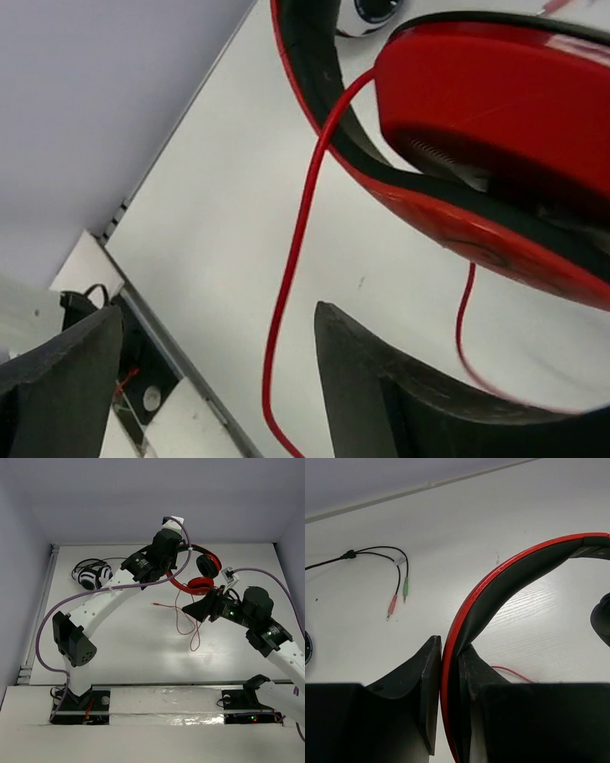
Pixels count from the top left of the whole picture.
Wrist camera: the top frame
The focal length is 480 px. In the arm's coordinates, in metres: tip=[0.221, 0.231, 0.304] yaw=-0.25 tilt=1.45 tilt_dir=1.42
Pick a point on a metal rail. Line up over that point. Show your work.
Metal rail: at (237, 430)
Going straight down, the gripper lands at: (488, 436)
Error right in the picture ≈ -0.228 m
Error up in the picture ≈ 0.036 m
Picture right, in the arm's axes = (cos(yaw), sin(yaw)) = (cos(-0.25), sin(-0.25)) = (0.969, -0.247)
Picture up, in the arm's axes = (-sin(yaw), cos(yaw)) = (0.247, 0.969)
Move = error right · picture right + error up · picture up = -0.228 · (0.969, -0.247) + 0.036 · (0.247, 0.969) = (-0.212, 0.091) m
Target = tip + move = (0.221, 0.231) + (-0.212, 0.091) = (0.009, 0.322) m
Length of the move = √((-0.212)² + 0.091²) = 0.231 m
Lined up to begin with (within 0.02 m)? 0.231 ≥ 0.02, so no
